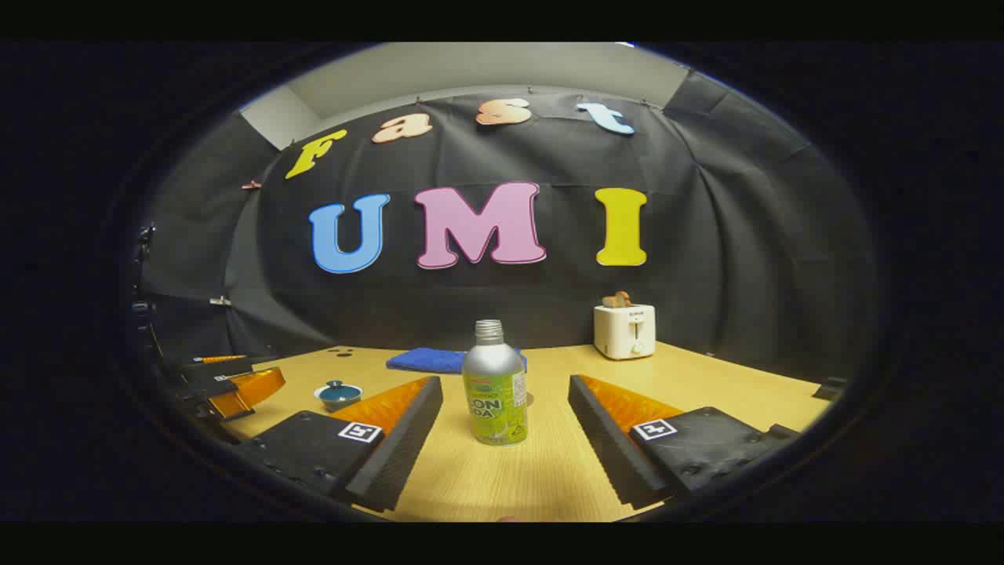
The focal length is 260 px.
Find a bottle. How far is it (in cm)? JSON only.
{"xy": [493, 385], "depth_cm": 23.8}
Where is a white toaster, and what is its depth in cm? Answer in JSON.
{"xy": [624, 329], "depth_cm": 55.2}
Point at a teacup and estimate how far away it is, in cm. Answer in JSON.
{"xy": [340, 395], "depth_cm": 31.5}
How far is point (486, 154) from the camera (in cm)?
66.9
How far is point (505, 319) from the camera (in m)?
0.749
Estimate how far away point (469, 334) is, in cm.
76.1
